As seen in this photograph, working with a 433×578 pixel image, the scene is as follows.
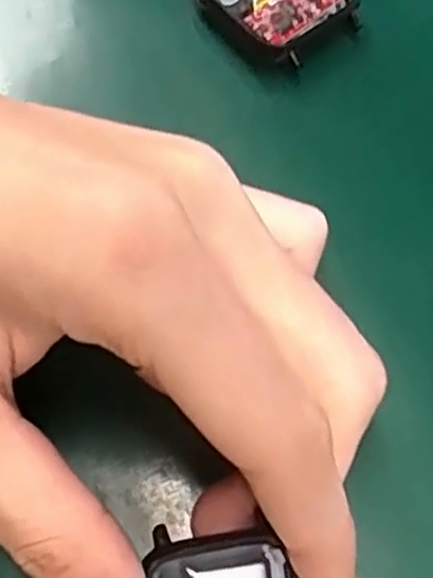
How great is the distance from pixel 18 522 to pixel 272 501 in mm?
47

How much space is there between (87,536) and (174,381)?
3.5 centimetres

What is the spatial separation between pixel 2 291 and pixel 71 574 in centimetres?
5.4

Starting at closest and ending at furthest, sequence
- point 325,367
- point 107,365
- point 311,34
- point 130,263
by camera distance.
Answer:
point 130,263
point 325,367
point 107,365
point 311,34

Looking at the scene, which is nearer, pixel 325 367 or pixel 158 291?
pixel 158 291

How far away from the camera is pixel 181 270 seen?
119mm

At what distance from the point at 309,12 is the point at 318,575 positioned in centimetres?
15.6

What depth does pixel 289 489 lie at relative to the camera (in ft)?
0.436

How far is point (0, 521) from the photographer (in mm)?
133

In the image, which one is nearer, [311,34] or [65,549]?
[65,549]

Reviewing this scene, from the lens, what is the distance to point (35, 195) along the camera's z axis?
12.0 cm

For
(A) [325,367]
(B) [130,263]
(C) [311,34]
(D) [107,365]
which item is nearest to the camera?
(B) [130,263]

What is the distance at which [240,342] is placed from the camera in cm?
12.4

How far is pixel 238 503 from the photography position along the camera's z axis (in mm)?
158

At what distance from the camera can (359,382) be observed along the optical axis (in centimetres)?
14.6

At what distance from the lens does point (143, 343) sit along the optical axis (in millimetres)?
120

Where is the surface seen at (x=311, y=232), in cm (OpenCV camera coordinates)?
(2.2, -1.3, 17.7)

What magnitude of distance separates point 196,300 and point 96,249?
1.8 cm

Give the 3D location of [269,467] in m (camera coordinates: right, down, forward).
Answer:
(0.009, 0.032, 0.131)

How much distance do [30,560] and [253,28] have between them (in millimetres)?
158

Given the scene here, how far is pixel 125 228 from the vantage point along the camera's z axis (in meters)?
0.117

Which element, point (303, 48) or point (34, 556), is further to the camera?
point (303, 48)

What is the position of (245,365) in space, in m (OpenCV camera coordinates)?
(0.005, 0.013, 0.124)
